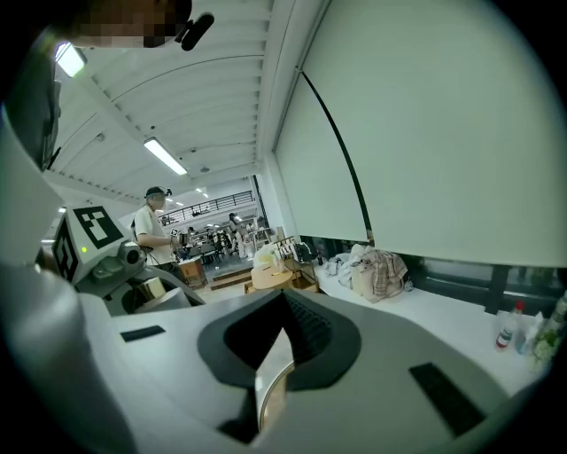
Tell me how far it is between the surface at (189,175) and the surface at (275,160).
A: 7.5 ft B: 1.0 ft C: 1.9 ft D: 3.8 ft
A
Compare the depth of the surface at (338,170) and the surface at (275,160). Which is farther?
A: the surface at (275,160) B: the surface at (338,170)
A
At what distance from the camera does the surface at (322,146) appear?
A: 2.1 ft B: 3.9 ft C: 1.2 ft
B
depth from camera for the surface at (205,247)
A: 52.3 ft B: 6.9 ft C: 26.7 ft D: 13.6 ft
D
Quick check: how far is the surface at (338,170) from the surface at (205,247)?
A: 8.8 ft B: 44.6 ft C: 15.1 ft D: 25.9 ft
C
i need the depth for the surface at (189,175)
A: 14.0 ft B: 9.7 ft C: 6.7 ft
B
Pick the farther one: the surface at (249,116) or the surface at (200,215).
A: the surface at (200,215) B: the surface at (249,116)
A
